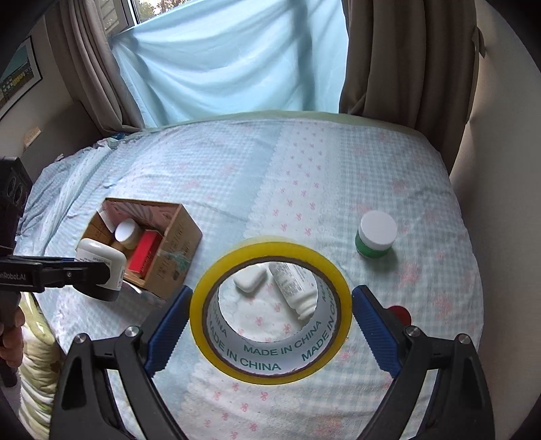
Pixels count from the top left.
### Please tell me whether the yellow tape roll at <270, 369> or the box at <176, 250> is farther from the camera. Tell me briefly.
The box is the more distant one.

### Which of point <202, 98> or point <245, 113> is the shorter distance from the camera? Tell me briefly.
Pretty sure it's point <245, 113>.

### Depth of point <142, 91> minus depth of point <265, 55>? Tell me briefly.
My estimate is 21 cm.

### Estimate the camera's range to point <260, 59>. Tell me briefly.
Approximately 64 cm.

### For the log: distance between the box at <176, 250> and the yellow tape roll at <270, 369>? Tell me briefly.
approx 27 cm

